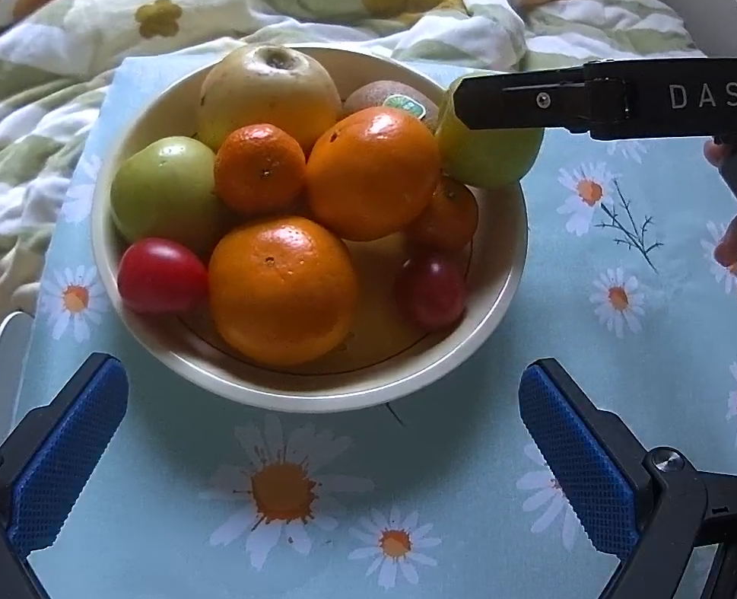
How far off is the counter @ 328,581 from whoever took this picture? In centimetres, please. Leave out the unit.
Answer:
16.7
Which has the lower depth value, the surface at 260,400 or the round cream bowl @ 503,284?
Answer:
surface at 260,400
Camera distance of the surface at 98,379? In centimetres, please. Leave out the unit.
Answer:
9.5
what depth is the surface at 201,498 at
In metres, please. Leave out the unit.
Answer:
0.173
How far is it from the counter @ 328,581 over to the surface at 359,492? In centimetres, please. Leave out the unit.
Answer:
4.1
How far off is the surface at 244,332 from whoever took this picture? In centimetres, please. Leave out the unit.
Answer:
16.0
